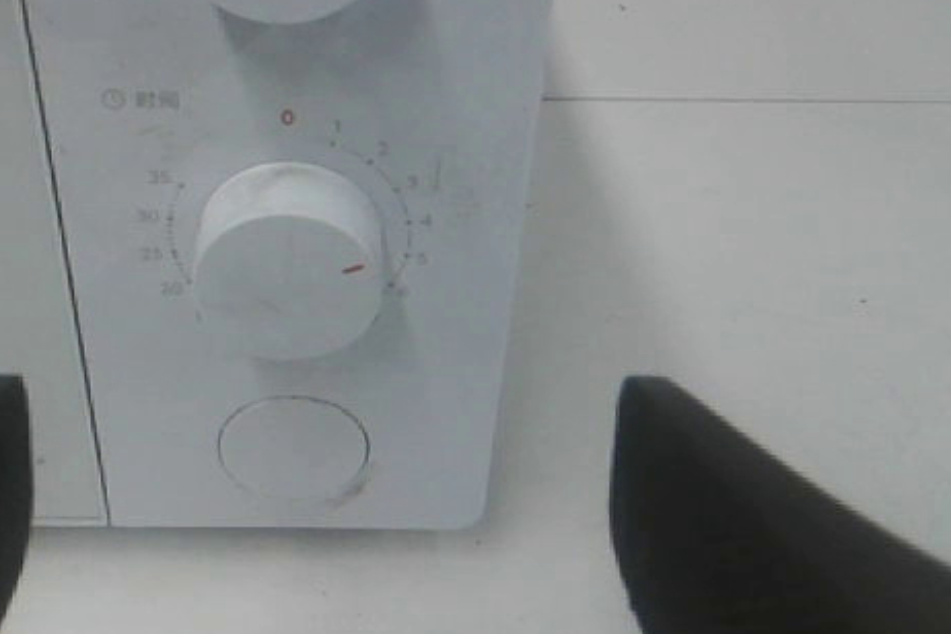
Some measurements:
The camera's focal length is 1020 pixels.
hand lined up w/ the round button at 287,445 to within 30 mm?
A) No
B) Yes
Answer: A
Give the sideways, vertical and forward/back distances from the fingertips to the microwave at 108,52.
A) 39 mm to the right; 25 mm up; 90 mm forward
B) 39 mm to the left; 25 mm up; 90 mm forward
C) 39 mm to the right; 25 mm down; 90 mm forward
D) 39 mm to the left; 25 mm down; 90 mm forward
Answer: B
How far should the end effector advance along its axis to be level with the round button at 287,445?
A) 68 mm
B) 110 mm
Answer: B
